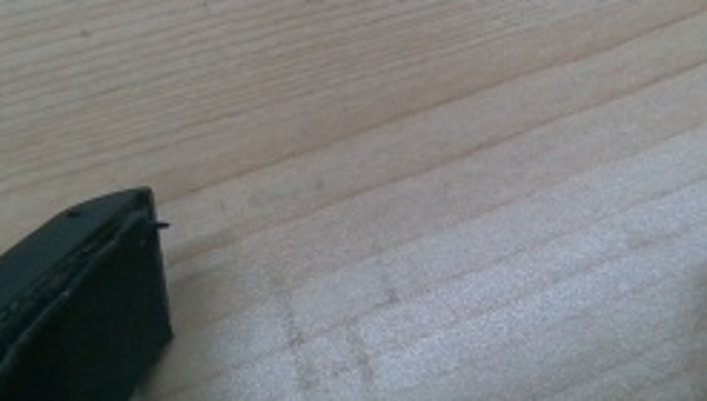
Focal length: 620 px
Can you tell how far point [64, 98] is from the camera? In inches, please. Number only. 4.8
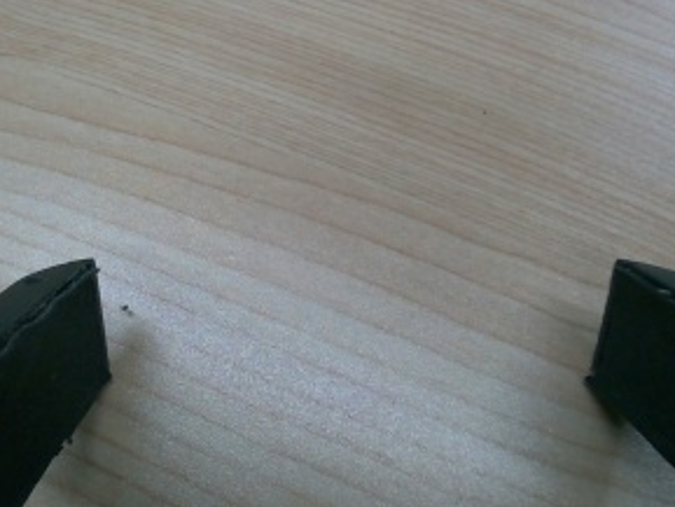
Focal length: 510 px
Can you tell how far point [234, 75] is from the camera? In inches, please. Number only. 5.0
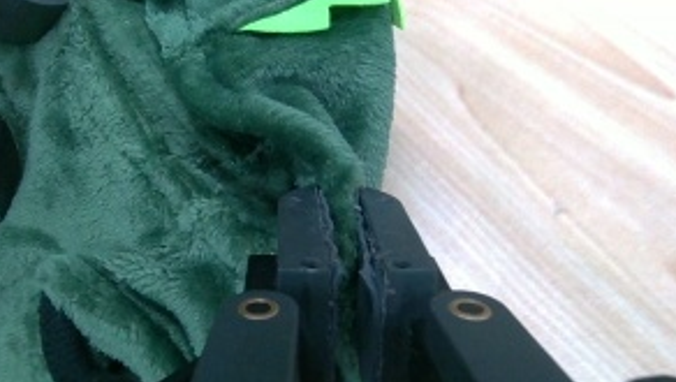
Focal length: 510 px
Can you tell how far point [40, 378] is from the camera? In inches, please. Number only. 4.5
